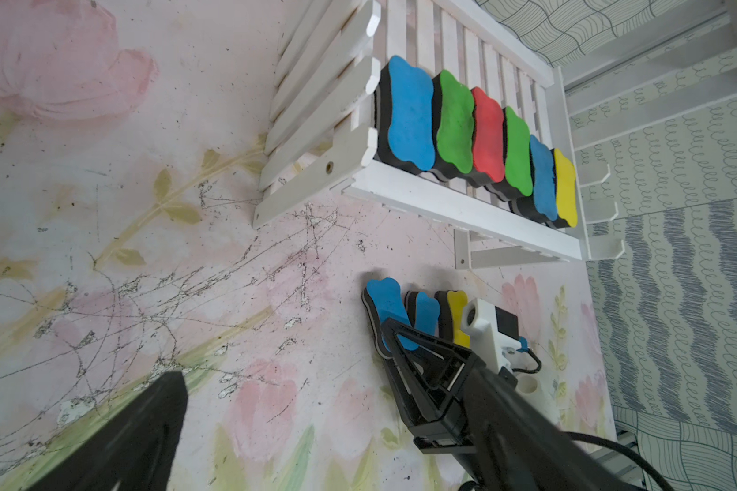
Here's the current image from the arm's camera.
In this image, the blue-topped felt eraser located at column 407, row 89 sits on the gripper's right.
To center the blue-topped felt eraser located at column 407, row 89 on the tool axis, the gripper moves 0.05 m to the right and 0.07 m up.
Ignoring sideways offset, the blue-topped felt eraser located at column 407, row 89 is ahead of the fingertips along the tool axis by 0.14 m.
